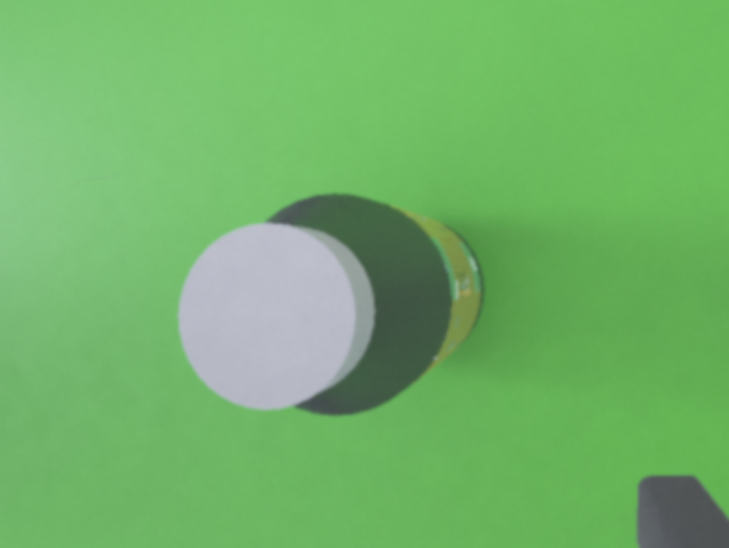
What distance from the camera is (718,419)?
0.230 m

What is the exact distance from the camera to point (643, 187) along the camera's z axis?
0.234 meters

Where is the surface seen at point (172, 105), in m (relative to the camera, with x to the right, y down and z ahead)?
(-0.065, -0.058, 0.272)

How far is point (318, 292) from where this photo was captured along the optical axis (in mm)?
128

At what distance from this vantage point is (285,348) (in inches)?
5.11

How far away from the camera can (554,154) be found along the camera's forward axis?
0.789 feet

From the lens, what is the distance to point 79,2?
0.921 ft

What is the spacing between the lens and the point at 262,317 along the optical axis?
131 mm

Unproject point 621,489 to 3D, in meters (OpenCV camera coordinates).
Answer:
(0.078, 0.065, 0.237)

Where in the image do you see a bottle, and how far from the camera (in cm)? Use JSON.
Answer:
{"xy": [324, 309], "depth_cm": 12.8}

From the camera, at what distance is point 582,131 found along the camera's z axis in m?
0.238

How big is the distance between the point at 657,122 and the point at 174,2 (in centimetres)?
16.7
